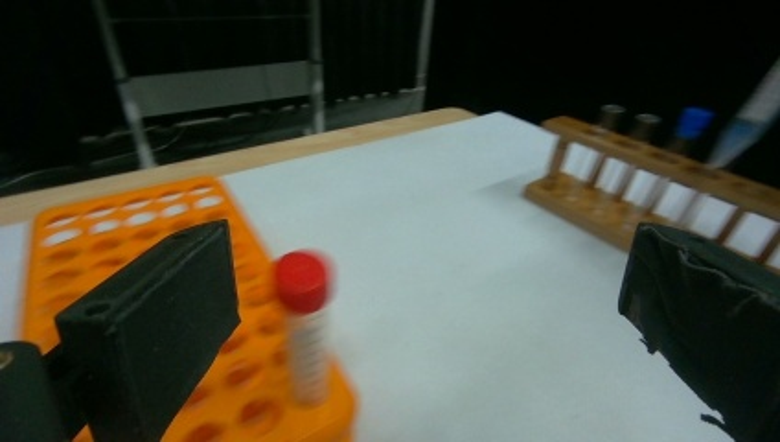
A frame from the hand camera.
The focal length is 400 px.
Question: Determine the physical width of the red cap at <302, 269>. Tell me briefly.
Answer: 1.6 centimetres, roughly.

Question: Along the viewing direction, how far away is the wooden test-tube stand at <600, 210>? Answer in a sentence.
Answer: The depth is 38.7 centimetres.

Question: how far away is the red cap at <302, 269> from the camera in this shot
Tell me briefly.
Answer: About 13.4 centimetres from the camera.

